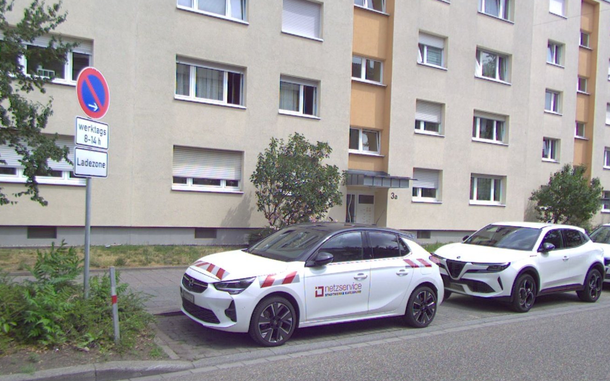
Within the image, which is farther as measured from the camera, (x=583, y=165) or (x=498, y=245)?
(x=583, y=165)

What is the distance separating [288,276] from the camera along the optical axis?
5637 millimetres

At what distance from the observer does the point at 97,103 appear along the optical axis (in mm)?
5606

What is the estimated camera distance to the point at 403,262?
6.84 metres

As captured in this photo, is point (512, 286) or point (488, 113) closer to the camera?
point (512, 286)

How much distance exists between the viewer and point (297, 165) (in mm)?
16879

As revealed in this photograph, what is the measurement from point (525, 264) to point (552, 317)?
1028 millimetres

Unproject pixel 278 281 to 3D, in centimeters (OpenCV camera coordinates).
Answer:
(-33, 107, 552)

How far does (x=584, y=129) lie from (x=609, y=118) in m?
2.96

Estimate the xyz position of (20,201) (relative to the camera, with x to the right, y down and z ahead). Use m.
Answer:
(-7.86, 0.27, 11.82)

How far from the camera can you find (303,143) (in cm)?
1508

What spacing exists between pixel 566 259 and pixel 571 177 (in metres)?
19.2

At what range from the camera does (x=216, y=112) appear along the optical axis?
49.2 ft

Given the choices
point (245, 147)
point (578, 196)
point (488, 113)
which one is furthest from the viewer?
point (578, 196)

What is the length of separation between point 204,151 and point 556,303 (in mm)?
10513

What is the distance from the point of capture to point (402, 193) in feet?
63.9

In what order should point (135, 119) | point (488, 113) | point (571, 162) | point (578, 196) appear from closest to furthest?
point (135, 119) < point (488, 113) < point (578, 196) < point (571, 162)

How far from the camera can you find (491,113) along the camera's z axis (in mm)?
22827

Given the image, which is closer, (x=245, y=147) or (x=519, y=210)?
(x=245, y=147)

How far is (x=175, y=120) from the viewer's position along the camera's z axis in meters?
14.2

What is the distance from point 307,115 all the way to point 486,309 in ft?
33.9

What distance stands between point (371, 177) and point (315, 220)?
4165 millimetres

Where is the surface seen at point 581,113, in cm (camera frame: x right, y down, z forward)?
(1766, -469, 3181)
